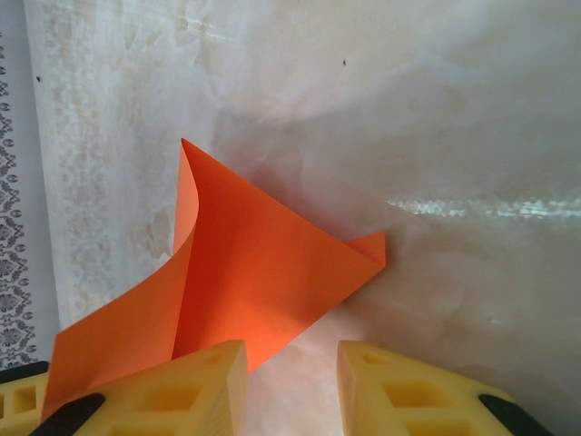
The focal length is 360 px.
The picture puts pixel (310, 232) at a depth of 3.7 inches.
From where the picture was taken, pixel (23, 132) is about 23.1 inches away.
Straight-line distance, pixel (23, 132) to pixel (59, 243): 9.1 inches.
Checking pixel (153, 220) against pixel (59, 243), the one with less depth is pixel (153, 220).
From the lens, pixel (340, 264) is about 3.6 inches away.
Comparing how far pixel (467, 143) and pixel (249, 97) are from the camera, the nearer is pixel (467, 143).
